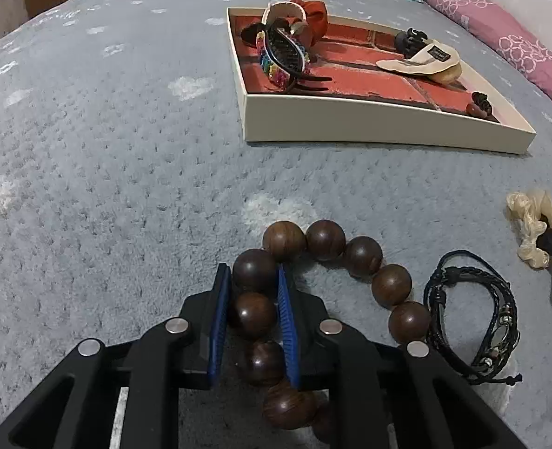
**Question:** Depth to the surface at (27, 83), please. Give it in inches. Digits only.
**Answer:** 8.0

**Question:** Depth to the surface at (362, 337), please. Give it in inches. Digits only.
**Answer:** 2.9

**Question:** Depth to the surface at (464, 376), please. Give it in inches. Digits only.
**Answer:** 3.9

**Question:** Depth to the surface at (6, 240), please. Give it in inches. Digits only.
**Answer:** 4.3

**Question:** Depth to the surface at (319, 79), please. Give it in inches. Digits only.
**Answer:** 8.5

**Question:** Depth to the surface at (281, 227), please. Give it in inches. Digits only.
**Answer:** 4.9

